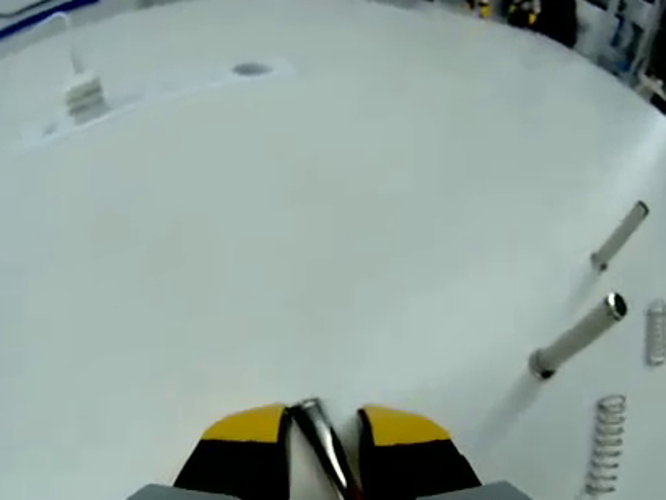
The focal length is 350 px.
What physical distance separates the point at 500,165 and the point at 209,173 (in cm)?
22.3

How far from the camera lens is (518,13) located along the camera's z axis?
1.00m

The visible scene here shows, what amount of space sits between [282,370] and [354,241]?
7.9 centimetres

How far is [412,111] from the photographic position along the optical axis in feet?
0.96

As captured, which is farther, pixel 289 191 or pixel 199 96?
pixel 199 96

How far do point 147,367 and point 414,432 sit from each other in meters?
0.11

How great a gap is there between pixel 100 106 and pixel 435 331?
1.013ft

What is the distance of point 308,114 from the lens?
264 millimetres

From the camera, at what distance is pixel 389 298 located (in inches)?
6.38

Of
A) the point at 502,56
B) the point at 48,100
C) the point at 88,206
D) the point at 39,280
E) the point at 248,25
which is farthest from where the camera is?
the point at 502,56

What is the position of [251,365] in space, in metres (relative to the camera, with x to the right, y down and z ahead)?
(-0.033, 0.047, 0.133)

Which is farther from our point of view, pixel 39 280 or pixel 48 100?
pixel 48 100

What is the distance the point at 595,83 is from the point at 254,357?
1056 millimetres

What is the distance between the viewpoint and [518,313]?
6.44 inches

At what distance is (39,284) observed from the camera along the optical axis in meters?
0.14

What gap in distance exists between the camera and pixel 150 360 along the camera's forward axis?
12.6cm

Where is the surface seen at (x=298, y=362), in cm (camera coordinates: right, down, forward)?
(-1.4, 4.6, 13.7)

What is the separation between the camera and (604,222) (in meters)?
0.23

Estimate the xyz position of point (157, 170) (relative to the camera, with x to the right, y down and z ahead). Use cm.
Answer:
(-11.5, -5.2, 20.2)

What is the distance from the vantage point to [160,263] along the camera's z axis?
0.16m

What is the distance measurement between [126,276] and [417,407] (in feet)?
0.49

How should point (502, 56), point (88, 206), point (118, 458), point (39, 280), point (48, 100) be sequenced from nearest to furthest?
point (118, 458) → point (39, 280) → point (88, 206) → point (48, 100) → point (502, 56)
